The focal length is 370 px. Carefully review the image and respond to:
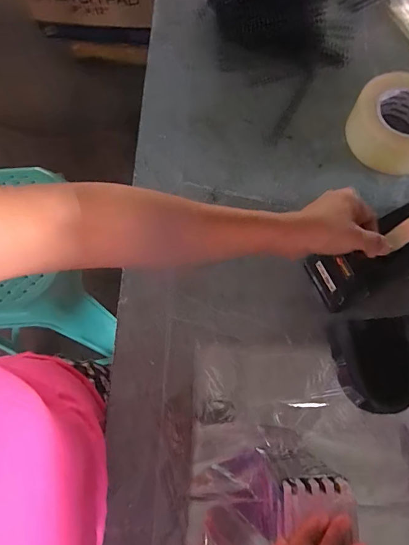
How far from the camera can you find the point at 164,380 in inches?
16.96

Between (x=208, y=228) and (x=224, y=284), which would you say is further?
(x=224, y=284)

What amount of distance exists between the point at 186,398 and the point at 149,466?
0.264 ft

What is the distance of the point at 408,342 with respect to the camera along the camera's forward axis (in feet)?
1.340

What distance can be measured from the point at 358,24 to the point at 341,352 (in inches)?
21.85

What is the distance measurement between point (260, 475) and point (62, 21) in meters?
1.744

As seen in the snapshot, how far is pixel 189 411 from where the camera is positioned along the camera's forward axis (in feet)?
1.374

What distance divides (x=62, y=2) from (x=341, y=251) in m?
1.600

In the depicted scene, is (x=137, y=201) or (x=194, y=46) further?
(x=194, y=46)

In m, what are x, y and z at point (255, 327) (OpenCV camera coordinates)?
(0.064, 0.069, 0.454)

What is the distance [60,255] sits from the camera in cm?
30.8

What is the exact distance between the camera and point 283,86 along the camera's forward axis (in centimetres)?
55.6

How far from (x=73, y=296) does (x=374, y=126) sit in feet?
2.020

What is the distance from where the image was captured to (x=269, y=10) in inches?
21.96

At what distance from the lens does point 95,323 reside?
2.843 ft

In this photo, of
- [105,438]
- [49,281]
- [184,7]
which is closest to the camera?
[105,438]

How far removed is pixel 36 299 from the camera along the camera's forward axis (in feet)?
2.454

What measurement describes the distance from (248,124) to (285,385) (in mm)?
356

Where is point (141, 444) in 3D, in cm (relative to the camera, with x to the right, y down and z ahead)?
(-7.0, 19.1, 40.7)

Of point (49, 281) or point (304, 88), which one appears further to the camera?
point (49, 281)

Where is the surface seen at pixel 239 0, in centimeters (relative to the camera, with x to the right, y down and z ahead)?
(5.5, -41.9, 58.9)

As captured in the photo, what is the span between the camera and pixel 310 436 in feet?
1.328

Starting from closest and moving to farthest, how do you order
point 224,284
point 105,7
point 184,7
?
point 224,284 < point 184,7 < point 105,7
